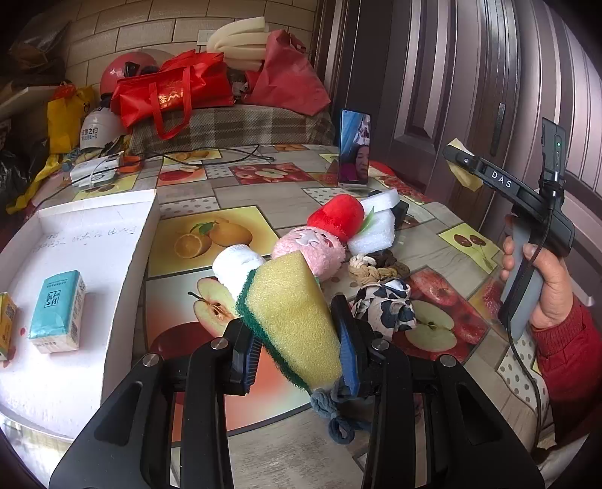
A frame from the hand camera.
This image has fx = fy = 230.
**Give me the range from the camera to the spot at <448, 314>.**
20.3 cm

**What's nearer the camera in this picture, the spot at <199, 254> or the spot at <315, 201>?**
the spot at <199, 254>

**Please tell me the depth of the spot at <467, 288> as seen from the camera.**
24.0 cm

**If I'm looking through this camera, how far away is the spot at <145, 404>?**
4.2 cm

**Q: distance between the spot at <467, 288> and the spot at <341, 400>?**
23.0 cm

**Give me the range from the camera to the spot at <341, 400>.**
12.4 cm

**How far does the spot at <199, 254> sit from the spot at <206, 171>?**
28.2 cm

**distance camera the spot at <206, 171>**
44.5 cm

